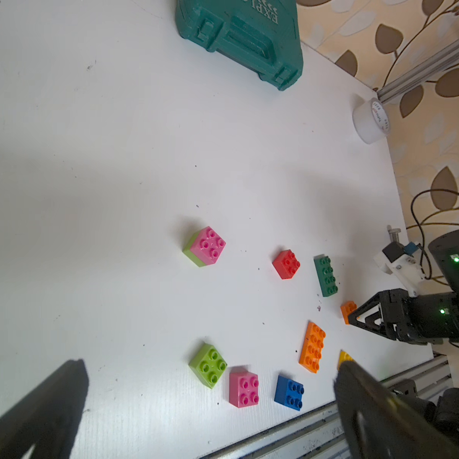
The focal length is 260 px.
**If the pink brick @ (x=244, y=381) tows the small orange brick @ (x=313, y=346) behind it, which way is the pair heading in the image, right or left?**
Left.

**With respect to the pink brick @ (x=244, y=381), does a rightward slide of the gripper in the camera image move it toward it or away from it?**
Toward it.

